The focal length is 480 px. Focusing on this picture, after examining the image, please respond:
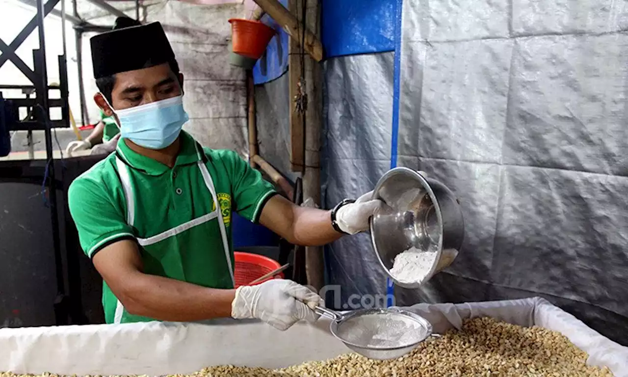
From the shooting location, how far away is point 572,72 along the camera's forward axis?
1528 millimetres

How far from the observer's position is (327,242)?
1.78 metres

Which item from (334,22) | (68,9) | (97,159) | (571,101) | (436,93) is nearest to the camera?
(571,101)

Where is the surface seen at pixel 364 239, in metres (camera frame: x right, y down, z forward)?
(0.28, 0.29, 2.65)

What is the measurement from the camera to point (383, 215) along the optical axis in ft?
5.13

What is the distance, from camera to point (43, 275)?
308 centimetres

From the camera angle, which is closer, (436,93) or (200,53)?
(436,93)

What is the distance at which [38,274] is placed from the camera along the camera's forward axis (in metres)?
3.07

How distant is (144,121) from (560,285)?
1.57 metres

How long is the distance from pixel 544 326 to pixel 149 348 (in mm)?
1371

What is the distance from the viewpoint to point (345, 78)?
255 centimetres

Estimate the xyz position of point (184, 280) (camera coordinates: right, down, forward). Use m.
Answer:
(-0.45, 0.32, 1.67)

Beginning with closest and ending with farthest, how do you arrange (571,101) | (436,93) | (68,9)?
(571,101)
(436,93)
(68,9)

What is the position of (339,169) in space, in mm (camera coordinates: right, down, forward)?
(145, -112, 2742)

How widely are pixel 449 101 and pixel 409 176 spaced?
0.67m

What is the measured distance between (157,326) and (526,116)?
145 centimetres

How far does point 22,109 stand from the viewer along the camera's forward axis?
5.26 meters

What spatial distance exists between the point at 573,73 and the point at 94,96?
5.40ft

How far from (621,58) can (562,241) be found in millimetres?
616

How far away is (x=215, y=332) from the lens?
5.12ft

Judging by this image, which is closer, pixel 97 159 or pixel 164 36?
pixel 164 36

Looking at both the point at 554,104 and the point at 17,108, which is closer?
the point at 554,104

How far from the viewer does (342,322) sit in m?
1.45
